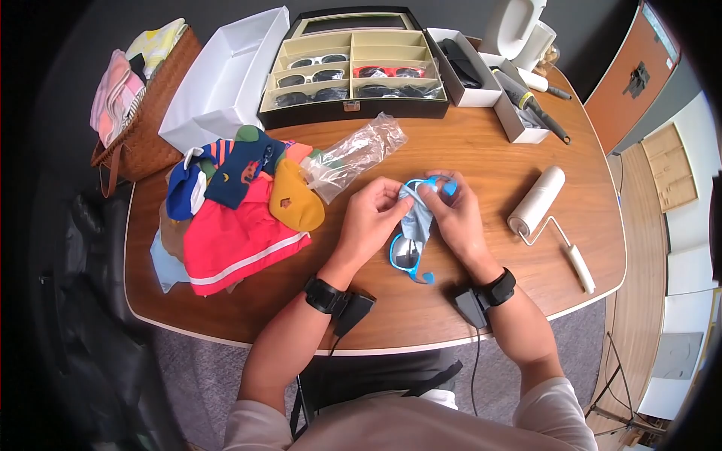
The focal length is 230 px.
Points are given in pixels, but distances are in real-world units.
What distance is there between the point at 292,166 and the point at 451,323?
332 millimetres

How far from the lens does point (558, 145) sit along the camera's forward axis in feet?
1.292

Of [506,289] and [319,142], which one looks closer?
[506,289]

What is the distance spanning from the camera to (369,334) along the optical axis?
314 mm

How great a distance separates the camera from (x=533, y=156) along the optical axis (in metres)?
0.380

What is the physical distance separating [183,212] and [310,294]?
8.29 inches

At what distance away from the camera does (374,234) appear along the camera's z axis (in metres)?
0.280

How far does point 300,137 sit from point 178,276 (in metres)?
0.362

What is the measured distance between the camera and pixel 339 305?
285 millimetres

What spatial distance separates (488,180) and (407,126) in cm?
17.3

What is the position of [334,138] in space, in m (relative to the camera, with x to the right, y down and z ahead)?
(-0.073, -0.169, 0.405)

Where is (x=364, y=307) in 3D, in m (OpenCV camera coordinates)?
(-0.013, 0.101, 0.291)

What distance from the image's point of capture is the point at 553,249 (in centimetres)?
34.4

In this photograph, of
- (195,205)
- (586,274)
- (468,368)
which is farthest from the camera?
(468,368)

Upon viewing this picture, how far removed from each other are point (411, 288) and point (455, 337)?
0.355 ft

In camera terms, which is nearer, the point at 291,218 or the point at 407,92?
the point at 291,218

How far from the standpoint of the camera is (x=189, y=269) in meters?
0.241

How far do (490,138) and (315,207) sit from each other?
349 millimetres

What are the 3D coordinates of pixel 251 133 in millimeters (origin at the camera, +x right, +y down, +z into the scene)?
(-176, -138, 282)

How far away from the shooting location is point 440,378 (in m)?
0.418

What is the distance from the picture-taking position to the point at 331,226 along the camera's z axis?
1.143 feet

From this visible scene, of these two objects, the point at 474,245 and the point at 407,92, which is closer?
the point at 474,245

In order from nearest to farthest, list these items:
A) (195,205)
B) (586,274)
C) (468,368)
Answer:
(195,205)
(586,274)
(468,368)
